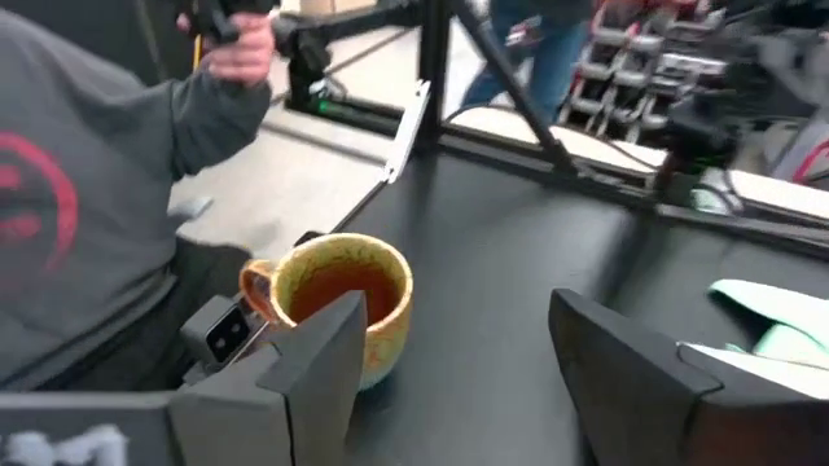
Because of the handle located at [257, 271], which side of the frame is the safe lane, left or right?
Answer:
Right.
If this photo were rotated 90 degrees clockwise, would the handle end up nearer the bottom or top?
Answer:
Top.
